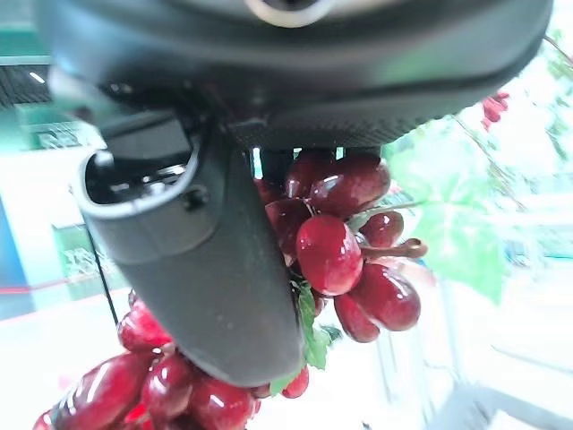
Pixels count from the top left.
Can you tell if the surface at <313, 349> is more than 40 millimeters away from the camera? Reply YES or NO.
YES
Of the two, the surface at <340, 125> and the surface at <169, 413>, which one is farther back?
The surface at <169, 413>
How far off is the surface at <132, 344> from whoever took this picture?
99 millimeters
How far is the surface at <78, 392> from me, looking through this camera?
91 millimeters
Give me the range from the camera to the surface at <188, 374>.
90 millimeters
